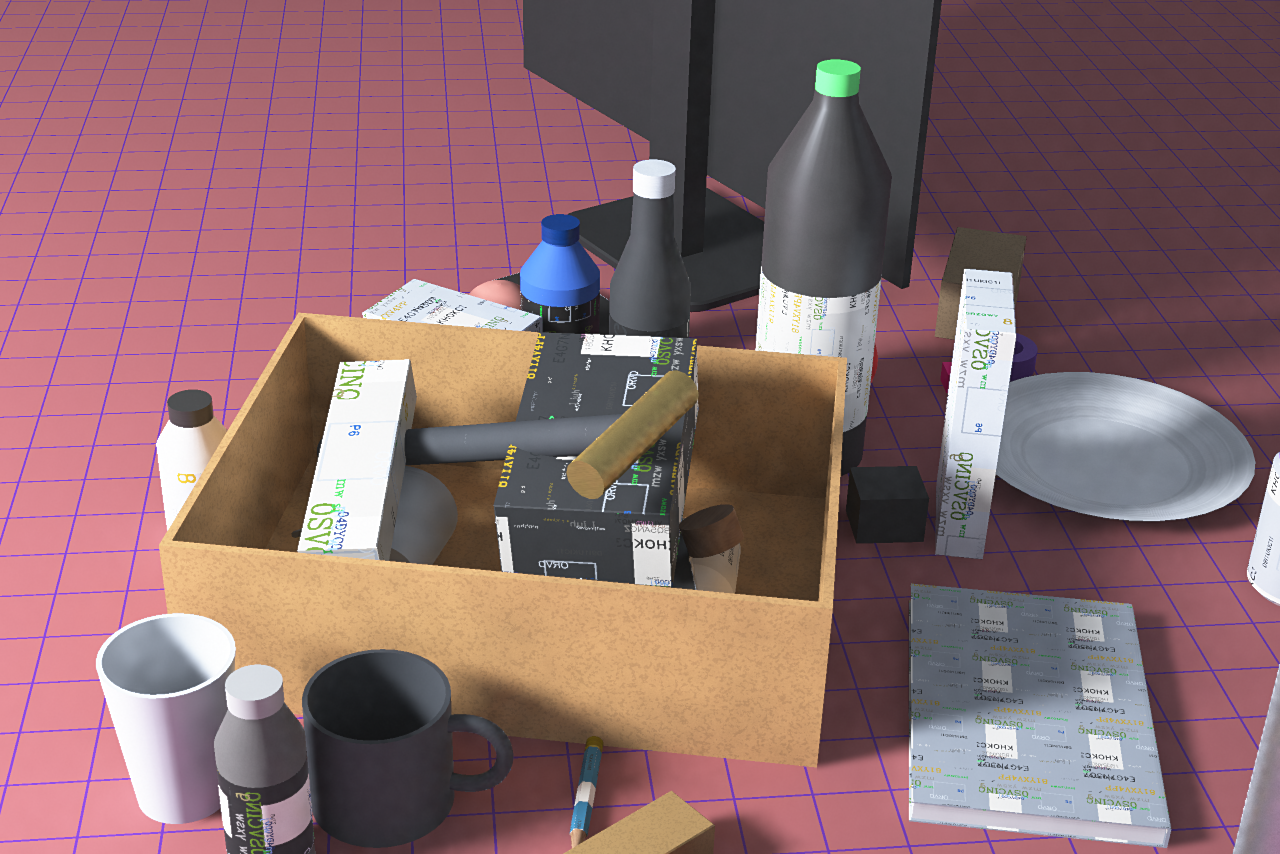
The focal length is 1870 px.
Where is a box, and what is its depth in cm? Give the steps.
Location: (361, 462)
Endpoints: (320, 450), (404, 465)
Size in the image = √((404 - 320)² + (465 - 450)²) = 85 px
Physical size ≈ 5.6 cm
Depth = focal length · physical size / size in the image = 1870 · 5.6 / 85 = 123.2 cm
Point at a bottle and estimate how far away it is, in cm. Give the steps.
Location: (827, 242)
Endpoints: (762, 259), (881, 271)
Size in the image = √((881 - 762)² + (271 - 259)²) = 120 px
Physical size ≈ 8.5 cm
Depth = focal length · physical size / size in the image = 1870 · 8.5 / 120 = 132.5 cm
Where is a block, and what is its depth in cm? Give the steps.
Location: (887, 504)
Endpoints: (886, 466), (888, 542)
Size in the image = √((888 - 886)² + (542 - 466)²) = 76 px
Physical size ≈ 5.6 cm
Depth = focal length · physical size / size in the image = 1870 · 5.6 / 76 = 137.8 cm
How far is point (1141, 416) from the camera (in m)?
1.491
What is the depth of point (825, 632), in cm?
108.4
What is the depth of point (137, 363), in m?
1.537
